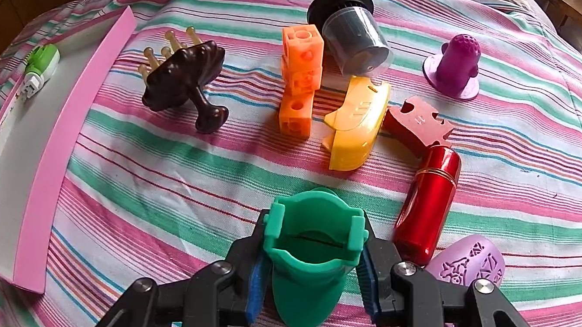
If a finger tracing straight across the picture must touch the red cylinder seen at [433, 189] before the orange block seen at [295, 107], does it start from the right or left?

right

Asked to hand over the left-hand one of the two as seen in the picture, which would you give, the orange block seen at [295, 107] or the red cylinder seen at [433, 189]?

the orange block

